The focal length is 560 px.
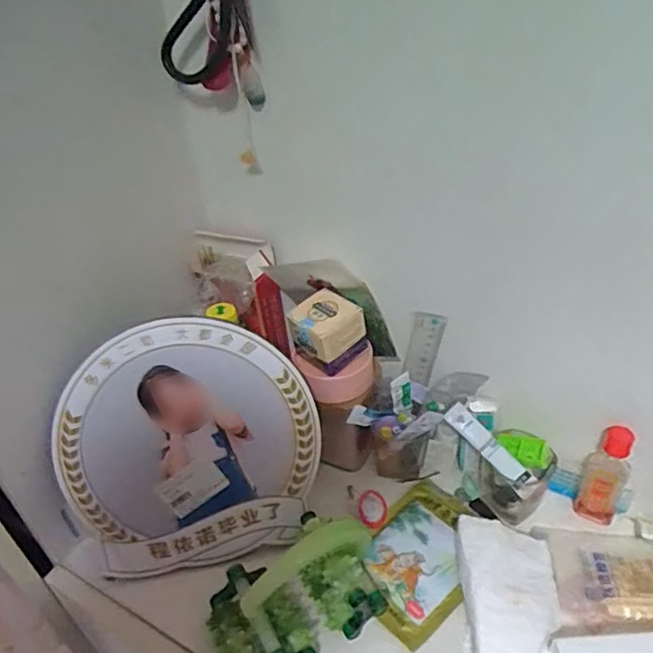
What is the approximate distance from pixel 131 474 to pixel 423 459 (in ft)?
0.978

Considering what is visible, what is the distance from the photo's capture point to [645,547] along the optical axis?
0.529 metres

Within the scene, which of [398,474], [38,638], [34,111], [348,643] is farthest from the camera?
[38,638]

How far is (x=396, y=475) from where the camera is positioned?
0.630 meters

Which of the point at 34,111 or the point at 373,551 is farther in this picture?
the point at 373,551

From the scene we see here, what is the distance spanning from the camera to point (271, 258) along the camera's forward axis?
0.607 metres

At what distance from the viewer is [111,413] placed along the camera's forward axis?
1.680 feet

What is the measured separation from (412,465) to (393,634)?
0.177m

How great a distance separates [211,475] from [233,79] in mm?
368

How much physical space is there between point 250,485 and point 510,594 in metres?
0.250

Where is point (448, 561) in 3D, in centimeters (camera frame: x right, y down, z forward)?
(11.6, 22.3, 53.6)

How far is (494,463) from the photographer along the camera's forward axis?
0.541 m

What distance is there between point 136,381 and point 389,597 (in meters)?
0.302

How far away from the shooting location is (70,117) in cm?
44.1

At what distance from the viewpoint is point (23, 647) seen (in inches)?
41.43

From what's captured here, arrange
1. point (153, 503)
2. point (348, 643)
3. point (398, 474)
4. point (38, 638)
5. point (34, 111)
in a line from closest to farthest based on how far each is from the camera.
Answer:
point (34, 111) < point (348, 643) < point (153, 503) < point (398, 474) < point (38, 638)

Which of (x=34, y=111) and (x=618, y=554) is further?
(x=618, y=554)

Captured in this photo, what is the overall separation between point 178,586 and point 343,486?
0.630 feet

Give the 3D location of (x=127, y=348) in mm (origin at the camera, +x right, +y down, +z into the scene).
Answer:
(-178, 19, 504)

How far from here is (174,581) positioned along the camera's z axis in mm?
550

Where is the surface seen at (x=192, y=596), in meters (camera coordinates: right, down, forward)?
(-0.132, 0.265, 0.553)

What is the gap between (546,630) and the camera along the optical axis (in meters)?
0.466

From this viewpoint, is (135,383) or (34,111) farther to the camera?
(135,383)
